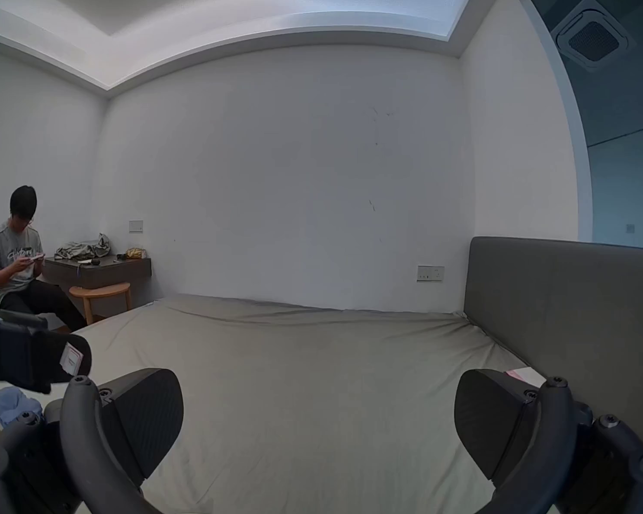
(1) does the spot at (364, 161) sit further than 2 metres away from the lens
Write 1 for yes and 0 for no.
Solution: 0
(2) depth of the spot at (364, 64)
[m] Just the number.
Solution: 1.32
(3) Any idea how far the spot at (364, 64) is from the spot at (279, 215)? [m] Just the number.
Solution: 1.20
(4) Could you estimate how far the spot at (279, 215) is from the camera? [m] Just the number.
Solution: 1.48
(5) I need the actual distance from the spot at (175, 186) to the spot at (295, 240), not the on-screen one. [m] Just the number.
Solution: 0.99
(6) What depth does the camera see the spot at (319, 68) at? [m] Just the number.
Solution: 1.36
